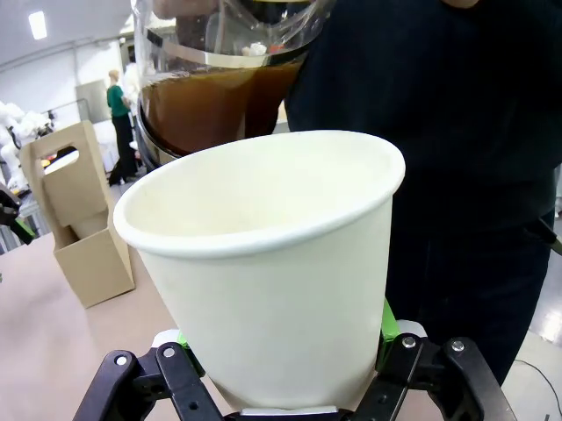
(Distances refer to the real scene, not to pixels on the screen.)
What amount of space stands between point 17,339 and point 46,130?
1.879 meters

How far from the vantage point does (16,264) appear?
0.506 m

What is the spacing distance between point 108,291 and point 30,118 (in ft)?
6.358

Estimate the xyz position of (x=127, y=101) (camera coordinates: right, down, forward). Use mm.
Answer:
(-2057, -1567, 3764)

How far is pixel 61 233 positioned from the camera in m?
0.383

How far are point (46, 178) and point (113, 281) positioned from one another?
0.177 m

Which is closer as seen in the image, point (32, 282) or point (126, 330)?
point (126, 330)

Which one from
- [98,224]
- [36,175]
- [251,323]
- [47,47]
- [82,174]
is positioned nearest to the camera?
[251,323]

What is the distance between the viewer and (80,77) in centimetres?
476.7

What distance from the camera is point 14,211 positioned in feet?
1.079

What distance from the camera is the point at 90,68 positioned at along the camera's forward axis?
4.841m

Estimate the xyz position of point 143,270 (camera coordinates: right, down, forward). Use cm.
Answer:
(-20.1, 7.7, 43.6)

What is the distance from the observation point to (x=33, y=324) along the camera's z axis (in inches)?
13.03

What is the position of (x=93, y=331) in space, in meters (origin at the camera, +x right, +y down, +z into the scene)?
(-0.224, 0.135, 0.320)

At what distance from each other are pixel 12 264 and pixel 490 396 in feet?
2.534

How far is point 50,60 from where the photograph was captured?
426.0cm

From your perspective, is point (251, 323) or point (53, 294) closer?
point (251, 323)

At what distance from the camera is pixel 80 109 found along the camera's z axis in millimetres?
4938

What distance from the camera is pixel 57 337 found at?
1.018ft

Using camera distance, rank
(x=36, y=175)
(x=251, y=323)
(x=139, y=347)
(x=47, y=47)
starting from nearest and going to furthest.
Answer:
1. (x=251, y=323)
2. (x=139, y=347)
3. (x=36, y=175)
4. (x=47, y=47)

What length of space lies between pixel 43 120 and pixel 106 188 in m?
1.813

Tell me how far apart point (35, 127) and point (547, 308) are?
10.164 ft
